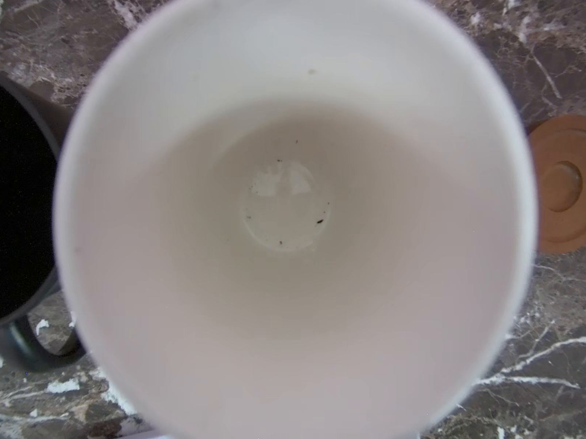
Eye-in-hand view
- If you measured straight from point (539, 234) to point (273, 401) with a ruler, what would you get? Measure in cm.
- 27.6 cm
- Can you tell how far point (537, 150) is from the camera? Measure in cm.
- 21.5 cm
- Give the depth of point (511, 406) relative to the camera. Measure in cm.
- 25.2 cm
